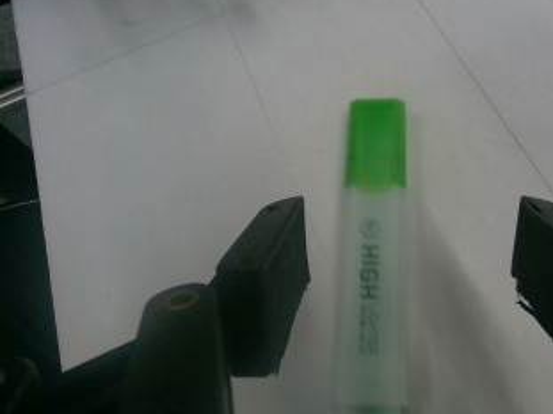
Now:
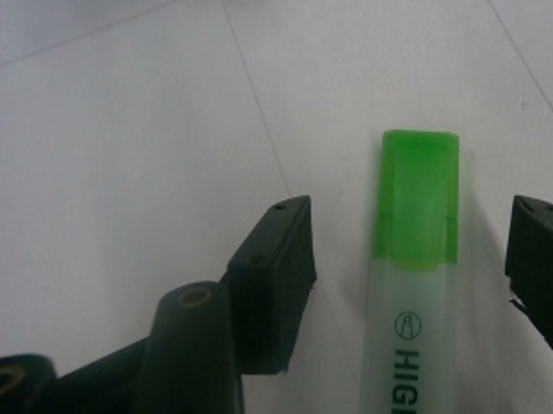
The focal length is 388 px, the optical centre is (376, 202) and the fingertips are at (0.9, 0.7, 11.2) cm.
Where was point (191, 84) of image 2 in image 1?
[205, 83]
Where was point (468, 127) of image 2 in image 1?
[413, 97]
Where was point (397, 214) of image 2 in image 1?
[360, 157]
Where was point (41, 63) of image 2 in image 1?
[90, 76]
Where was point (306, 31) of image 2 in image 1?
[292, 40]
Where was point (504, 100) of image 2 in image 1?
[440, 78]
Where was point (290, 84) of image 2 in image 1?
[281, 78]
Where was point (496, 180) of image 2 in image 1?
[438, 135]
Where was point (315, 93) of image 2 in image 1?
[299, 83]
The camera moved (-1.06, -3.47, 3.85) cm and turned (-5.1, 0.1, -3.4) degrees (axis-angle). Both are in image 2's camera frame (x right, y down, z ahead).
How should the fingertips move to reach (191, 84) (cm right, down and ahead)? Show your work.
In image 1: (205, 83)
Lens distortion: small
With the camera's turn undone = (205, 83) rotated by (5.1, -0.1, 3.4) degrees = (207, 33)
Disparity in y = 33 - 84 = -51 px
Pixels from centre = 33 - 202 = -169 px
Depth = (focal length · move down - pixels from centre · move ahead) / disparity = (388 · (-3.47) - (-169) · 3.85) / (-51) = (-1346.36 - (-650.65)) / (-51) = -695.71 / (-51) = 13.6 cm
Right of the camera = (x - centre x) · depth / focal length = (191 - 376) · 13.6 / 388 = -6.5 cm
Down from the camera = (y - centre y) · depth / focal length = (84 - 202) · 13.6 / 388 = -4.1 cm
From the fingertips = (right, down, depth) - fingertips = (-6.5, -4.1, 13.6) - (0.9, 0.7, 11.2) = (-7.4, -4.8, 2.4) cm
Would the fingertips close on that exact spot? no
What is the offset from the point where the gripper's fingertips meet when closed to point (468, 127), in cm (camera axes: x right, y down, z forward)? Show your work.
In image 1: (413, 97)
Lens distortion: small
With the camera's turn undone = (413, 97) rotated by (5.1, -0.1, 3.4) degrees = (421, 61)
Disparity in y = 61 - 127 = -66 px
Pixels from centre = 61 - 202 = -141 px
Depth = (focal length · move down - pixels from centre · move ahead) / disparity = (388 · (-3.47) - (-141) · 3.85) / (-66) = (-1346.36 - (-542.85)) / (-66) = -803.51 / (-66) = 12.2 cm
Right of the camera = (x - centre x) · depth / focal length = (468 - 376) · 12.2 / 388 = 2.9 cm
Down from the camera = (y - centre y) · depth / focal length = (127 - 202) · 12.2 / 388 = -2.4 cm
From the fingertips = (right, down, depth) - fingertips = (2.9, -2.4, 12.2) - (0.9, 0.7, 11.2) = (2.0, -3.1, 1.0) cm
Would the fingertips close on that exact spot? no
